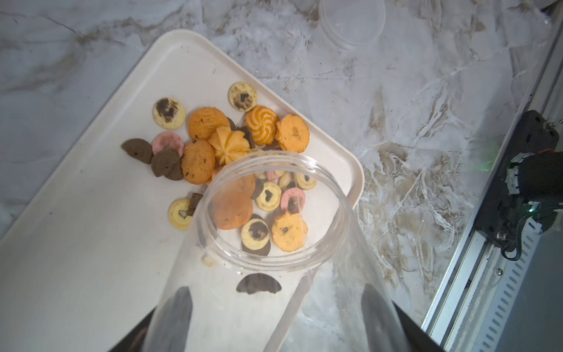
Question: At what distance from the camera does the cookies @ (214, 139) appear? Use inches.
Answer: 7.6 in

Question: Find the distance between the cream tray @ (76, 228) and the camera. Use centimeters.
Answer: 18.6 cm

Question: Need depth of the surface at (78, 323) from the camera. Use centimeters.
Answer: 18.4 cm

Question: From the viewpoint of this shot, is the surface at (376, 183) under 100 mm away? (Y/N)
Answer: N

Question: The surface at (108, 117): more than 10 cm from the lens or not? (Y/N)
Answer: Y

